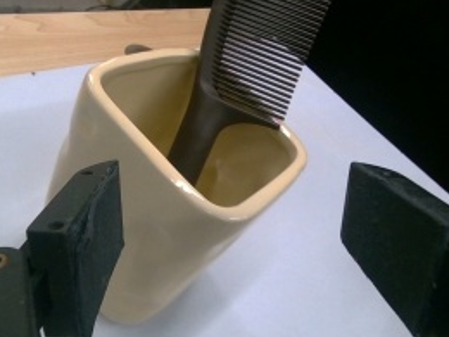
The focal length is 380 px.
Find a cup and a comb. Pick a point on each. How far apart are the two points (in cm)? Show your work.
Cup: at (175, 235), depth ≈ 13.3 cm
Comb: at (261, 54), depth ≈ 17.2 cm
Gap in the image plane ≈ 8.6 cm
Depth gap = 17.2 - 13.3 = 3.9 cm
Straight-line distance = √(gap in the image plane² + depth gap²) = √(8.6² + 3.9²) = 9.4 cm
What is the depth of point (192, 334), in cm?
21.5
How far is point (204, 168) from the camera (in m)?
0.20
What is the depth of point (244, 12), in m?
0.17
